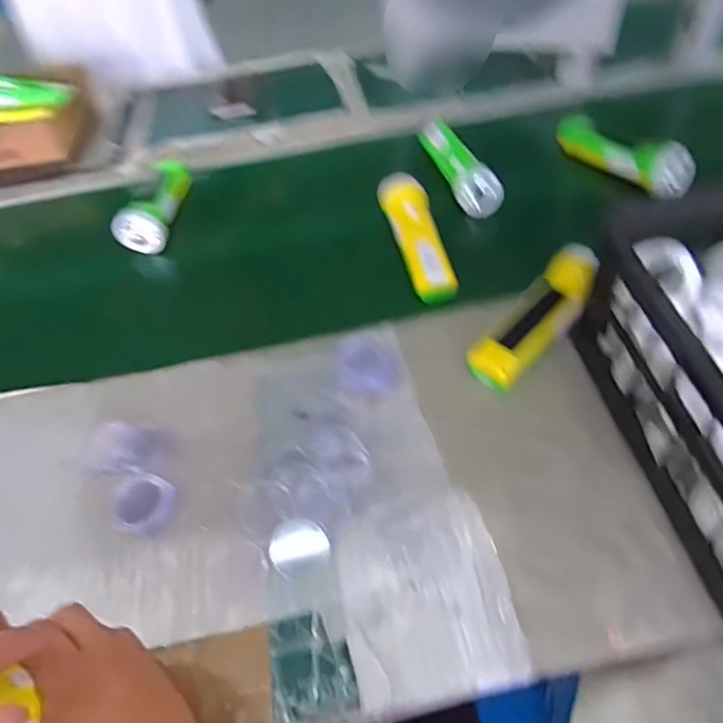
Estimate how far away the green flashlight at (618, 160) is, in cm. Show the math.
Endpoints: (560, 120), (692, 184)
Actual size ≈ 18.6 cm
Size in pixels = √((692 - 560)² + (184 - 120)²) = 147 px
Focal length ≈ 540 px
Distance = focal length · actual size / size in pixels = 540 · 18.6 / 147 = 68.3 cm
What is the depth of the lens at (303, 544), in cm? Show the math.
Endpoints: (268, 548), (330, 548)
Actual size ≈ 4.9 cm
Size in pixels = 330 - 268 = 62 px
Distance = focal length · actual size / size in pixels = 540 · 4.9 / 62 = 42.7 cm
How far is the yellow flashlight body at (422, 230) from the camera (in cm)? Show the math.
Endpoints: (393, 173), (445, 300)
Actual size ≈ 15.8 cm
Size in pixels = √((445 - 393)² + (300 - 173)²) = 137 px
Distance = focal length · actual size / size in pixels = 540 · 15.8 / 137 = 62.3 cm
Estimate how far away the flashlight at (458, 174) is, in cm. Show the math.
Endpoints: (428, 123), (495, 213)
Actual size ≈ 14.8 cm
Size in pixels = √((495 - 428)² + (213 - 123)²) = 112 px
Distance = focal length · actual size / size in pixels = 540 · 14.8 / 112 = 71.4 cm
